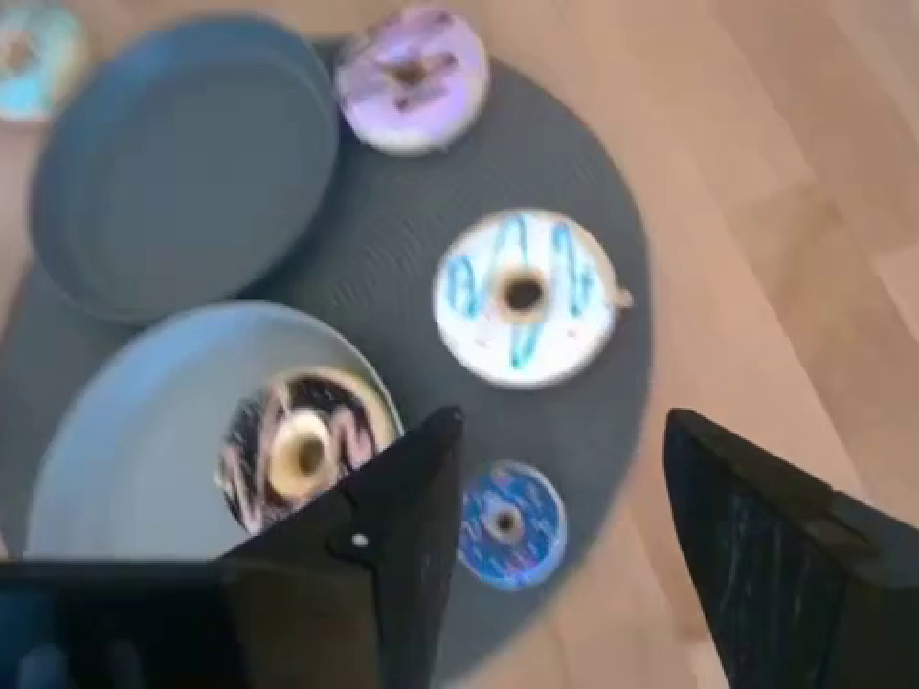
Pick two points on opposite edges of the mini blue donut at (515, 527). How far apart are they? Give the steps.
Physical size ~ 5.2 cm
Opposite edges: (508, 590), (519, 463)
Apparent size = sqrt((519 - 508)**2 + (590 - 463)**2) = 127 px
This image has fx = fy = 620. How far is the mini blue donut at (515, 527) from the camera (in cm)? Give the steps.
Distance = focal length * physical size / apparent size = 620 * 5.2 / 127 = 25.4 cm
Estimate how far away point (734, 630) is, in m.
0.08
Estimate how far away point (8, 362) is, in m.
0.36
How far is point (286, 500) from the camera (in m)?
0.26
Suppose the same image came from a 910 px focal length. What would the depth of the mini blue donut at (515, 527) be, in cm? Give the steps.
Distance = focal length * physical size / apparent size = 910 * 5.2 / 127 = 37.3 cm
